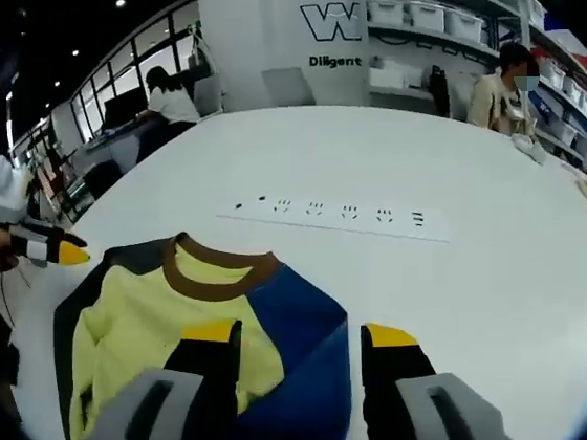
Comparing the point at <277, 52> with the point at <337, 408>, the object at greater depth is the point at <277, 52>.
Comparing the point at <227, 177> with the point at <235, 279>, the object at greater depth is the point at <227, 177>.
Comparing the point at <457, 299> with the point at <298, 50>, the object at greater depth is the point at <298, 50>.
In the real scene, the point at <337, 408> and the point at <227, 177> are separated by 35.2cm, point to point.
The depth at the point at <401, 191> is 27.8cm.
